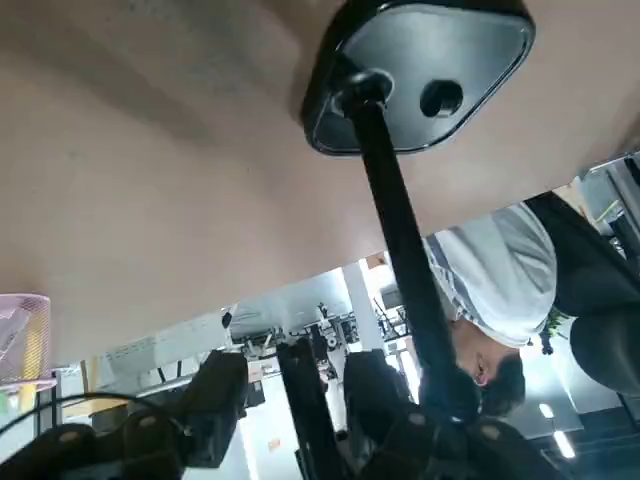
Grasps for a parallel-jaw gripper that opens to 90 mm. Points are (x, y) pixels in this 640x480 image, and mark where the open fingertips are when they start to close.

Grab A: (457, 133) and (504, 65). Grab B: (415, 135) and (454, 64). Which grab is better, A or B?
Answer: B

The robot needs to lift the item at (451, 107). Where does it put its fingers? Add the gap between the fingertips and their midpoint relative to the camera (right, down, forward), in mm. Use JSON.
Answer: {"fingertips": [[428, 131], [458, 67]], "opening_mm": 60, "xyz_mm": [76, -90, 247]}

